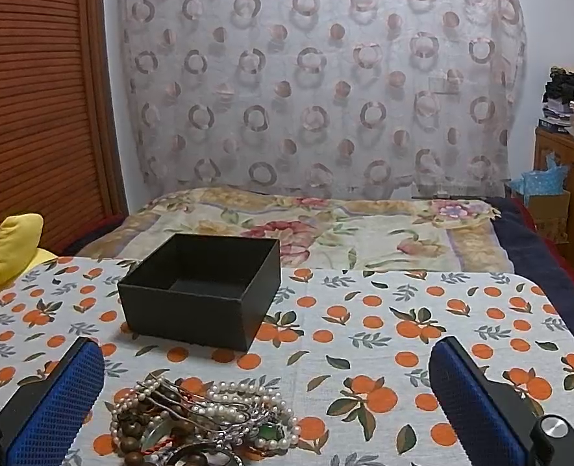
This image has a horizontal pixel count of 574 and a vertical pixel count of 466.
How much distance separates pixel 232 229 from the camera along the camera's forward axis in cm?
136.6

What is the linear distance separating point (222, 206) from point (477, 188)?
146.7cm

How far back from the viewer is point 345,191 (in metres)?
2.270

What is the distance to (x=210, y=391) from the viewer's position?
29.4 centimetres

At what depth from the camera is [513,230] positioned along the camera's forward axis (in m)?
1.194

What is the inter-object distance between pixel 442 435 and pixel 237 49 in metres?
2.182

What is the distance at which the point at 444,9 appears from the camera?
178.6cm

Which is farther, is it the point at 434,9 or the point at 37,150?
the point at 434,9

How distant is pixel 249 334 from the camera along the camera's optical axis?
13.91 inches

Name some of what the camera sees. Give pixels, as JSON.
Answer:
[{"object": "box", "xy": [199, 293]}]

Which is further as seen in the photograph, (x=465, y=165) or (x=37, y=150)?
(x=465, y=165)

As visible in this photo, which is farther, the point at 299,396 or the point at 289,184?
the point at 289,184

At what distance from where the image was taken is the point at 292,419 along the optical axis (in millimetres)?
266

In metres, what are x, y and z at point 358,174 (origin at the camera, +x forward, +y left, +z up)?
(2.225, -0.406, 0.327)

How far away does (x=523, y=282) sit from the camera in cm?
42.5

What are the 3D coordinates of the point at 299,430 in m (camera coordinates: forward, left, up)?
(0.258, -0.010, -0.139)

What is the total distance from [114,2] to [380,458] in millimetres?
2613

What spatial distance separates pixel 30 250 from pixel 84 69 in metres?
0.852
